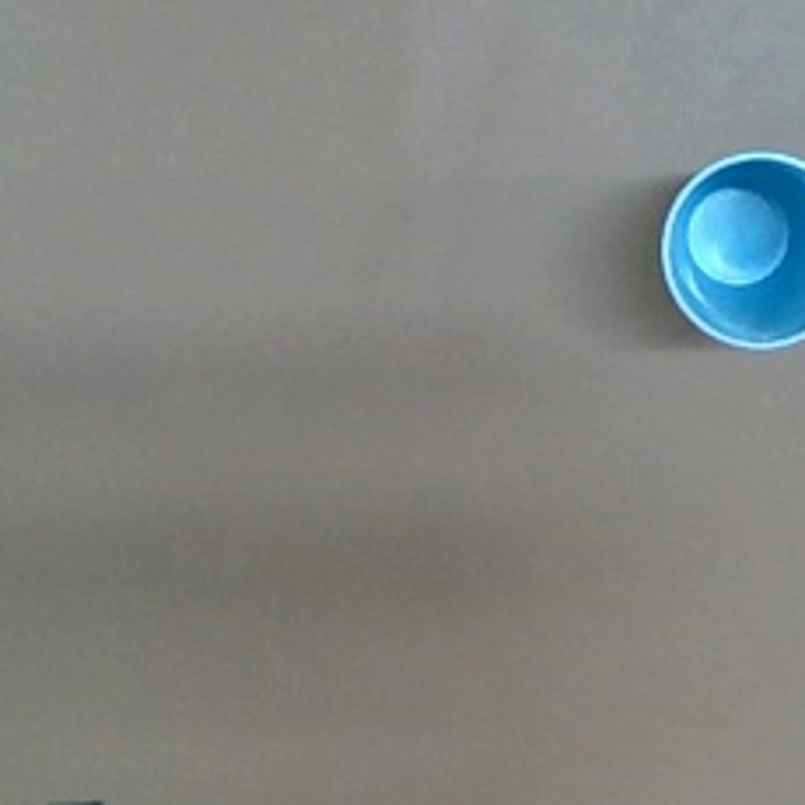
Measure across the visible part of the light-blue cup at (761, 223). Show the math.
Real size ≈ 8.3 cm
Edges: (761, 152), (761, 348)
Size in pixels = 348 - 152 = 196 px
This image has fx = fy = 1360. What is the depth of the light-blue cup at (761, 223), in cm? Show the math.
Depth = focal length · real size / size in pixels = 1360 · 8.3 / 196 = 57.6 cm
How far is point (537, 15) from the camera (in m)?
0.638
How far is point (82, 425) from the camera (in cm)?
66.9
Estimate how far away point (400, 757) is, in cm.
69.0
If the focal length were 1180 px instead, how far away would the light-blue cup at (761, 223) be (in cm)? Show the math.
Depth = focal length · real size / size in pixels = 1180 · 8.3 / 196 = 50.0 cm
